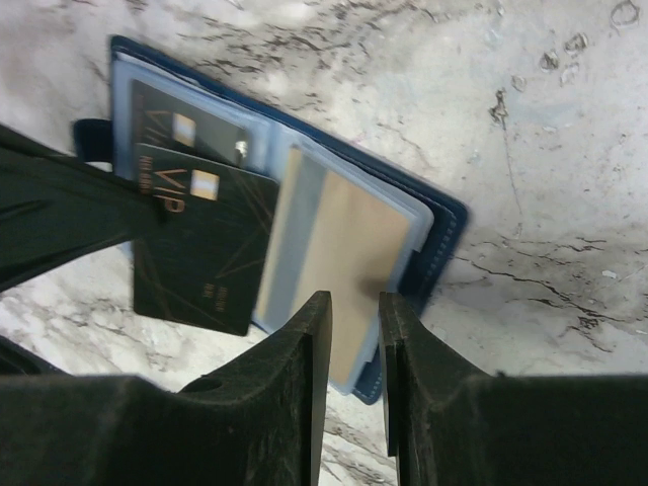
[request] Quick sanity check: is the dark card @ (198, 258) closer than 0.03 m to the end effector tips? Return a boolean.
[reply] false
